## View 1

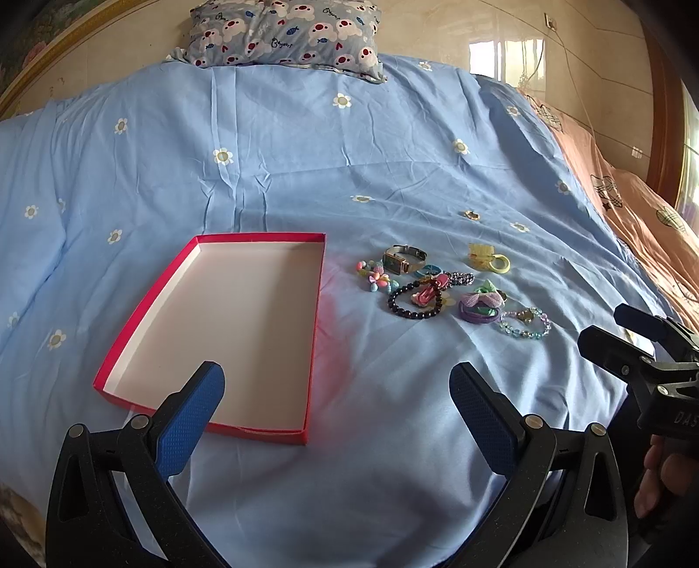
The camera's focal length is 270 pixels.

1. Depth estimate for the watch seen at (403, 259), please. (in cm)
33.7 cm
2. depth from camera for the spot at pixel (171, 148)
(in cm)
47.8 cm
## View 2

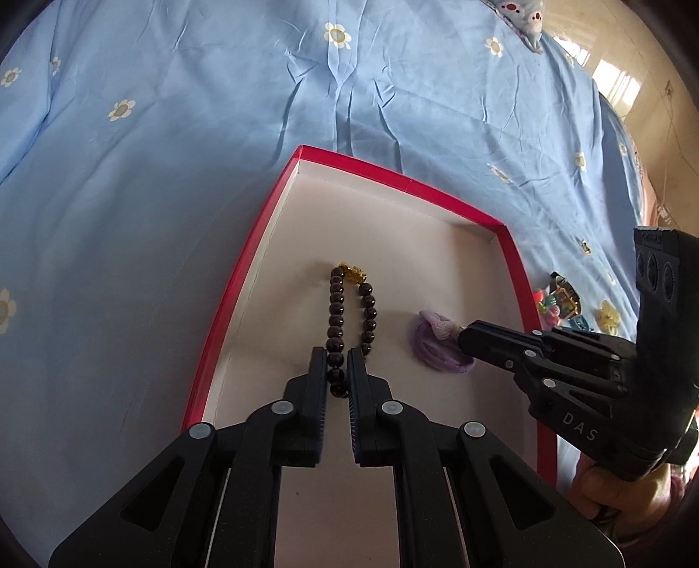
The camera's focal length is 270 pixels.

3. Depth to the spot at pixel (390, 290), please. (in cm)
17.5 cm
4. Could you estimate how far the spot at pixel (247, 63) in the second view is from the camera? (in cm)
25.7 cm
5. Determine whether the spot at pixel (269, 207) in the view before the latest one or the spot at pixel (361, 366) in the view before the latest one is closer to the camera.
the spot at pixel (361, 366) in the view before the latest one
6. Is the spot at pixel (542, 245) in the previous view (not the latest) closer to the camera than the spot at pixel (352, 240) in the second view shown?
no
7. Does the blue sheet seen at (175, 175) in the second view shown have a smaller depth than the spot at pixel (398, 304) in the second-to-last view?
yes
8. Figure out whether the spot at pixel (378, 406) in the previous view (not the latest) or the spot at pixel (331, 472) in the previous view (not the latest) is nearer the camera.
the spot at pixel (331, 472) in the previous view (not the latest)
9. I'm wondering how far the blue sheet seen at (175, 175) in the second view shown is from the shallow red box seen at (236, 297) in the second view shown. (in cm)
16.0 cm
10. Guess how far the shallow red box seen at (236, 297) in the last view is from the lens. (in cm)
12.5 cm
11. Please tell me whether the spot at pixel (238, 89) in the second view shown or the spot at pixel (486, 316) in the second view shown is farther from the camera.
the spot at pixel (238, 89) in the second view shown
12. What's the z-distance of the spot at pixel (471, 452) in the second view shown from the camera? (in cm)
5.6 cm
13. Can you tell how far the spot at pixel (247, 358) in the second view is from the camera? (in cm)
12.8 cm
